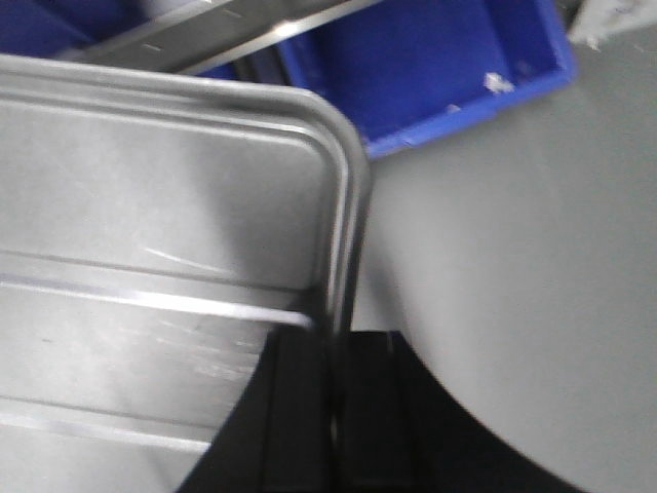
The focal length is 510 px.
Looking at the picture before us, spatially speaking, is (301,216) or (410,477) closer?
(410,477)

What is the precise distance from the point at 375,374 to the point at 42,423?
0.108 m

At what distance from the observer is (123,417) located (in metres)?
0.141

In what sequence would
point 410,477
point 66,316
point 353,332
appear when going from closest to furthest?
point 410,477 < point 353,332 < point 66,316

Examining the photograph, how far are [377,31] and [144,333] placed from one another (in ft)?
2.596

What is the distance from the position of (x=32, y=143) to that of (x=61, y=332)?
0.163ft

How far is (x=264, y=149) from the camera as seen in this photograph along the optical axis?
0.386 feet

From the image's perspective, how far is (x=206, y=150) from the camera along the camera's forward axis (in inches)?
4.73

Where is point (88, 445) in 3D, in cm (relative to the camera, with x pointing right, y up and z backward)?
(-10.5, -9.5, -22.5)

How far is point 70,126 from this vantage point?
0.400ft

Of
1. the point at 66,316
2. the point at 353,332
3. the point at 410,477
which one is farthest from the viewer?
the point at 66,316

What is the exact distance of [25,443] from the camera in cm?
19.4

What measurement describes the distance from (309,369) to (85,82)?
0.262ft

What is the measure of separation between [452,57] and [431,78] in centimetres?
4.7

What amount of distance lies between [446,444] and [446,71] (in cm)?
84.4

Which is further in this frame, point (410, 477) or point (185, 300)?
point (185, 300)

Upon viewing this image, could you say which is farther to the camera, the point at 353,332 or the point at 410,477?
the point at 353,332

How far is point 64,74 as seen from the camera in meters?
0.114

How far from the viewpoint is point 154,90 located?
114mm

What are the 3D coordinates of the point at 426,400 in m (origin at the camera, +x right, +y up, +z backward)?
(0.016, -0.028, -0.084)

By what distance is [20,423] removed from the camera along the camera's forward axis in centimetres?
14.6

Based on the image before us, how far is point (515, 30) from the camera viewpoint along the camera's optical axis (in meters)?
0.785

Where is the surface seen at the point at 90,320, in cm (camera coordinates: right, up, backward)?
(-6.2, -2.4, -13.4)
